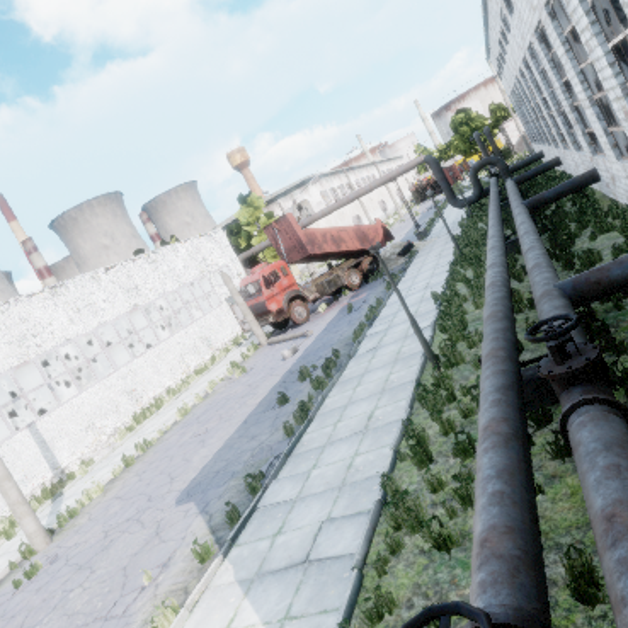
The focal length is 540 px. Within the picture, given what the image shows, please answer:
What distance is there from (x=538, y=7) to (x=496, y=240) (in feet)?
24.2

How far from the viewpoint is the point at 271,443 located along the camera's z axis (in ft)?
46.7

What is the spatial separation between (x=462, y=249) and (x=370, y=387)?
500 inches

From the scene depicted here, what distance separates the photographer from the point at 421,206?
78133 mm

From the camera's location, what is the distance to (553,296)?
9.78 metres

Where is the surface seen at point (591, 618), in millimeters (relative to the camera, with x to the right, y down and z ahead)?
(2521, 2767, 5238)

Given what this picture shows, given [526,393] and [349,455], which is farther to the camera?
[349,455]

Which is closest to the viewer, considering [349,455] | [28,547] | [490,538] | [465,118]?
[490,538]

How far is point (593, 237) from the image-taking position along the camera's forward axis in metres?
16.8

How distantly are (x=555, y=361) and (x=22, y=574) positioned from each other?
1358cm

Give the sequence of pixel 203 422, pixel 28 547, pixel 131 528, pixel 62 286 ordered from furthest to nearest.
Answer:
pixel 62 286 > pixel 203 422 > pixel 28 547 > pixel 131 528

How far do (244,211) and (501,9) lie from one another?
26.5 m

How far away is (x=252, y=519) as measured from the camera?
10.6 meters

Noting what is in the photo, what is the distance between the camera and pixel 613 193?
20347 mm

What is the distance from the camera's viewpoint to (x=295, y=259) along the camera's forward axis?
32.2m

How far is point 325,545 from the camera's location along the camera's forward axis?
843cm

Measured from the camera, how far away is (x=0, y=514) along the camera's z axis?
66.4 ft

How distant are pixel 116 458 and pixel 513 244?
17450mm

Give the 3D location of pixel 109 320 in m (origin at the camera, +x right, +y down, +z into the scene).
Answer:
(-10.92, 0.30, 28.65)

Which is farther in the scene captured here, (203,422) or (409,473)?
(203,422)

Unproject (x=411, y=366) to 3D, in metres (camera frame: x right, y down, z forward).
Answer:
(2.49, 1.33, 14.38)

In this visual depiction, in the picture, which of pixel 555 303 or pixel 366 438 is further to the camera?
pixel 366 438

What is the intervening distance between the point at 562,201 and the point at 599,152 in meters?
4.71
